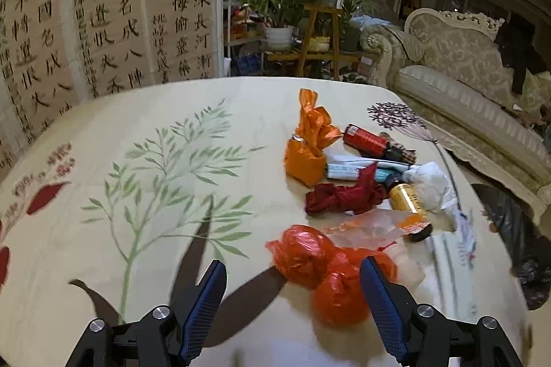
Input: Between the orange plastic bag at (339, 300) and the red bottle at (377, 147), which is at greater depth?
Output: Looking at the orange plastic bag at (339, 300) and the red bottle at (377, 147), the one further back is the red bottle.
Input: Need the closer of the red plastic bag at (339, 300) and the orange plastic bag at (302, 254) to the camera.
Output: In the depth comparison of the red plastic bag at (339, 300) and the orange plastic bag at (302, 254), the closer one is the red plastic bag.
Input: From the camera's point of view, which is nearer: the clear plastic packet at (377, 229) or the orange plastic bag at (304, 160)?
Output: From the camera's viewpoint, the closer of the clear plastic packet at (377, 229) and the orange plastic bag at (304, 160) is the clear plastic packet.
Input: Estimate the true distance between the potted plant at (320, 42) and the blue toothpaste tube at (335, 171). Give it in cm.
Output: The direct distance between the potted plant at (320, 42) and the blue toothpaste tube at (335, 171) works out to 118 centimetres.
